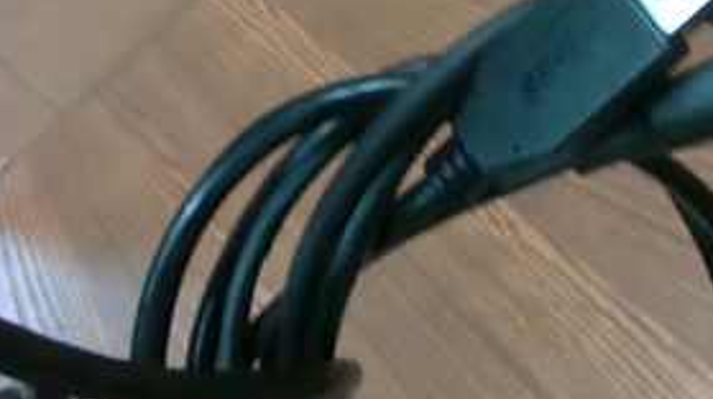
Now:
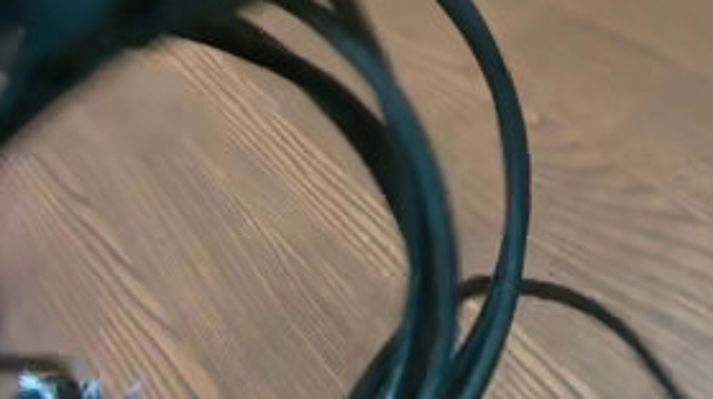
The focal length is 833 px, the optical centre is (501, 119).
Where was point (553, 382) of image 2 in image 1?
[630, 323]
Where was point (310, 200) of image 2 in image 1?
hidden
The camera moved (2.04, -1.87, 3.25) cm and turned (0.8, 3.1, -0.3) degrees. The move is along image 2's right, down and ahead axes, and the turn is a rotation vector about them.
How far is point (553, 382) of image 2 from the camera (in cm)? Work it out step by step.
In image 1: (630, 323)
Lens distortion: small
With the camera's turn undone = (630, 323) rotated by (-0.8, -3.1, 0.3) degrees = (583, 334)
Disparity in y = 334 - 382 = -48 px
Pixels from centre = 334 - 119 = 215 px
Depth = (focal length · move down - pixels from centre · move ahead) / disparity = (833 · (-1.87) - 215 · 3.25) / (-48) = (-1557.71 - 698.75) / (-48) = -2256.46 / (-48) = 47.0 cm
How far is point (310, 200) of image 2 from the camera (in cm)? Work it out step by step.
In image 1: hidden, so can't triangulate
Estimated depth ≈ 62.0 cm
